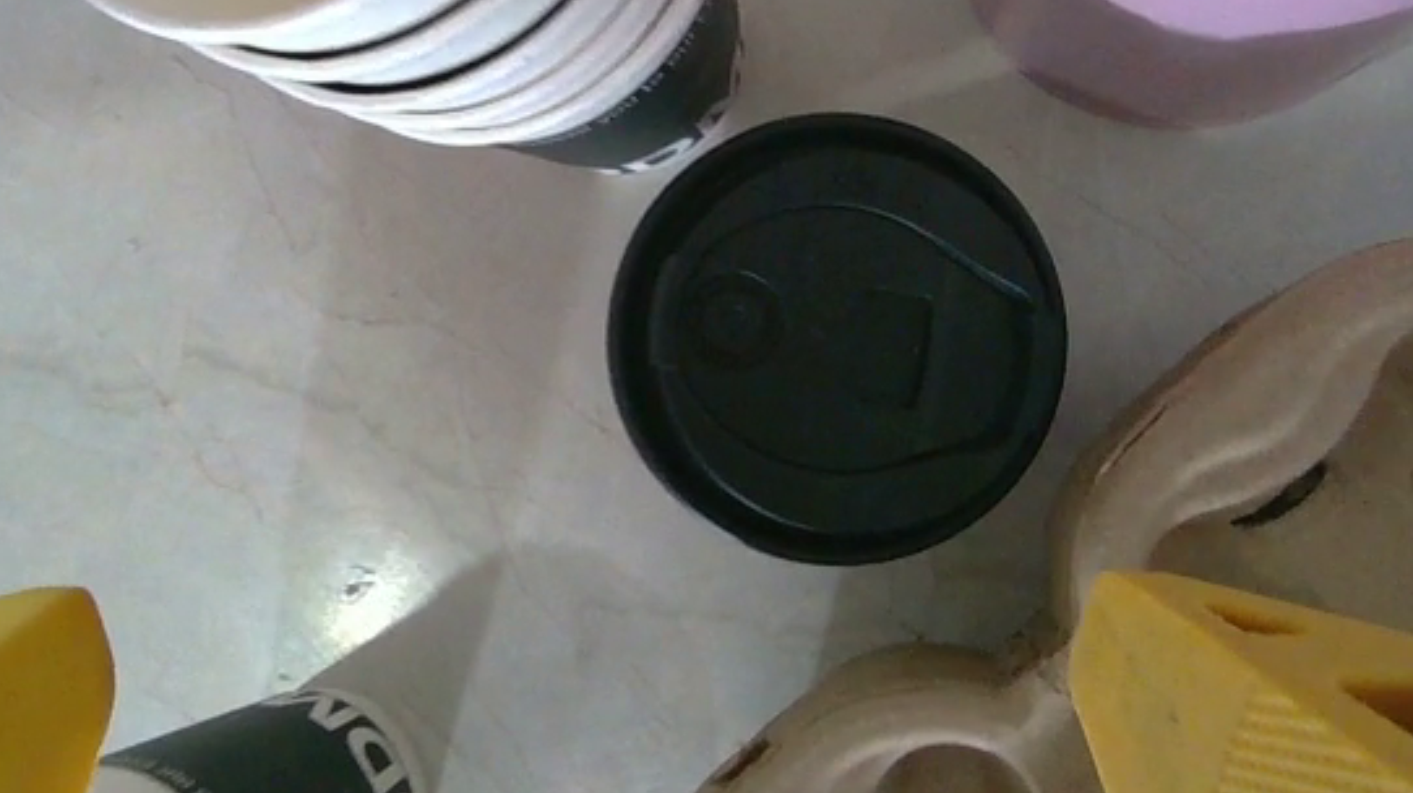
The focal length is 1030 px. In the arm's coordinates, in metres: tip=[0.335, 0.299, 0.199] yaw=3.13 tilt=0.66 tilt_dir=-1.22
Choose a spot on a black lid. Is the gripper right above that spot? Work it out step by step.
Black lid: at (835, 329)
Going straight down, the gripper lands at: (737, 516)
Offset right in the picture ≈ 0.021 m
Offset up in the picture ≈ 0.034 m
Picture right, in the arm's axes = (cos(yaw), sin(yaw)) = (cos(3.13), sin(3.13)) = (-1.000, 0.012)
Picture up, in the arm's axes = (-sin(yaw), cos(yaw)) = (-0.012, -1.000)
Move = offset right * picture right + offset up * picture up = 0.021 * (-1.000, 0.012) + 0.034 * (-0.012, -1.000) = (-0.021, -0.034) m
New position = tip + move = (0.335, 0.299) + (-0.021, -0.034) = (0.314, 0.265) m
Distance to move = sqrt((-0.021)^2 + (-0.034)^2) = 0.040 m
Lined up (within 0.02 m)? 0.040 >= 0.02, so no
